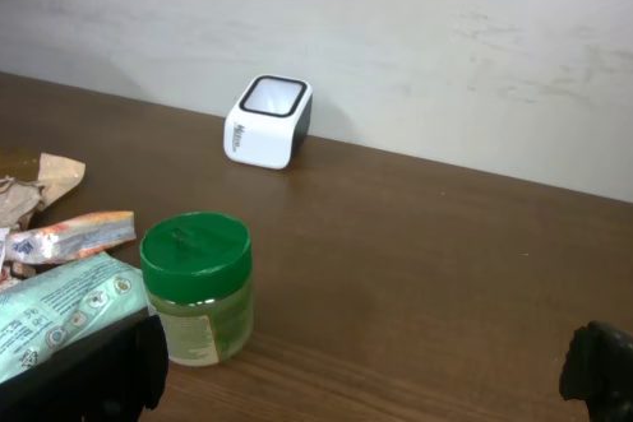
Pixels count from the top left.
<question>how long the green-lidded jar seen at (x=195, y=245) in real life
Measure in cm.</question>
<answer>10.0 centimetres</answer>
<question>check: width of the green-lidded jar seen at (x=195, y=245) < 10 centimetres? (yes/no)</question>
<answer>yes</answer>
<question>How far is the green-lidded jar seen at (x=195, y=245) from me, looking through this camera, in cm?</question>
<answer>25.8 centimetres</answer>
